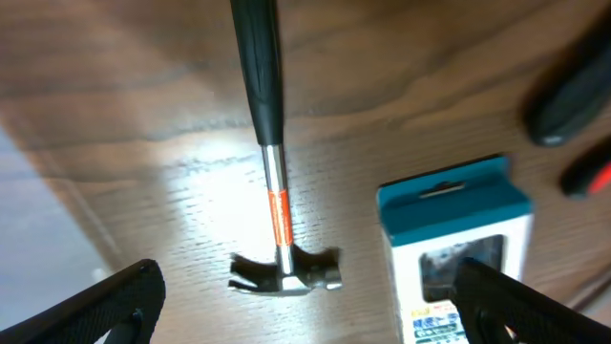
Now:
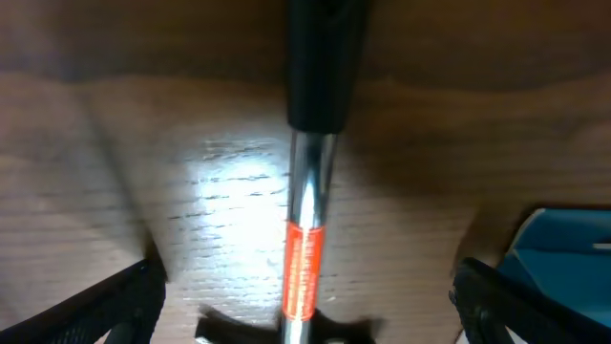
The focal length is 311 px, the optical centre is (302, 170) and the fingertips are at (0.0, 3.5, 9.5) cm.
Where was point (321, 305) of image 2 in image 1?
[300, 243]
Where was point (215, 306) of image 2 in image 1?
[239, 253]
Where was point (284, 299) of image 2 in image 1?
[275, 237]
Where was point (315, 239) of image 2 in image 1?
[282, 196]
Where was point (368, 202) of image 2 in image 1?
[309, 176]
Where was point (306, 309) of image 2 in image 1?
[287, 238]
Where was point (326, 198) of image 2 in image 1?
[285, 177]
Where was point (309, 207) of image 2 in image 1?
[275, 180]
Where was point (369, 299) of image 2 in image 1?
[327, 236]
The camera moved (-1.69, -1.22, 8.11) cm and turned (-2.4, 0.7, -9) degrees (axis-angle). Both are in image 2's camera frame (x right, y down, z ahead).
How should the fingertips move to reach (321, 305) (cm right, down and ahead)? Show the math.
Match in image 1: (300, 243)
Lens distortion: small
Corrected for the turn = (300, 243) rotated by (2.4, -0.7, 9) degrees = (286, 228)
Parallax in y = 228 - 305 = -77 px
Pixels from centre = 228 - 170 = 58 px
Depth = (focal length · move down - pixels from centre · move ahead) / parallax = (311 · (-1.22) - 58 · 8.11) / (-77) = (-379.42 - 470.38) / (-77) = -849.8 / (-77) = 11.0 cm
Right of the camera = (x - centre x) · depth / focal length = (321 - 302) · 11.0 / 311 = 0.7 cm
Down from the camera = (y - centre y) · depth / focal length = (305 - 170) · 11.0 / 311 = 4.8 cm
Offset = (right, down, depth) - fingertips = (0.7, 4.8, 11.0) - (0.0, 3.5, 9.5) = (0.7, 1.3, 1.5) cm
Between the fingers? no
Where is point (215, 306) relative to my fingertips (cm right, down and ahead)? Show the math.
Match in image 1: (239, 253)
Lens distortion: small
Corrected for the turn = (239, 253) rotated by (2.4, -0.7, 9) degrees = (225, 228)
Parallax in y = 228 - 306 = -78 px
Pixels from centre = 228 - 170 = 58 px
Depth = (focal length · move down - pixels from centre · move ahead) / parallax = (311 · (-1.22) - 58 · 8.11) / (-78) = (-379.42 - 470.38) / (-78) = -849.8 / (-78) = 10.9 cm
Right of the camera = (x - centre x) · depth / focal length = (215 - 302) · 10.9 / 311 = -3.0 cm
Down from the camera = (y - centre y) · depth / focal length = (306 - 170) · 10.9 / 311 = 4.8 cm
Offset = (right, down, depth) - fingertips = (-3.0, 4.8, 10.9) - (0.0, 3.5, 9.5) = (-3.0, 1.3, 1.4) cm
Between the fingers? maybe
